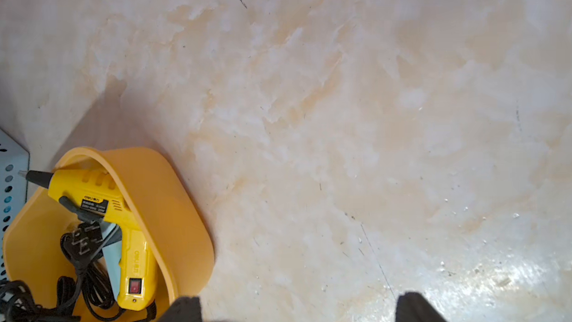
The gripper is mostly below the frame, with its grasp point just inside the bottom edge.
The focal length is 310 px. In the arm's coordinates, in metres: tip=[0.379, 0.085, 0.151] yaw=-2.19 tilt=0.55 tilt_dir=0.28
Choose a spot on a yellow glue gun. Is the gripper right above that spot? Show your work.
Yellow glue gun: at (103, 207)
Where the gripper would land: (381, 195)
Offset right in the picture: about -0.221 m
Offset up in the picture: about -0.022 m
Picture right, in the arm's axes = (cos(yaw), sin(yaw)) = (cos(-2.19), sin(-2.19)) = (-0.580, -0.814)
Picture up, in the arm's axes = (-sin(yaw), cos(yaw)) = (0.814, -0.580)
Move = offset right * picture right + offset up * picture up = -0.221 * (-0.580, -0.814) + (-0.022) * (0.814, -0.580) = (0.110, 0.193) m
Goal = tip + move = (0.379, 0.085) + (0.110, 0.193) = (0.489, 0.278) m
Length of the move = sqrt(0.110^2 + 0.193^2) = 0.222 m
Lined up (within 0.02 m)? 0.222 >= 0.02, so no
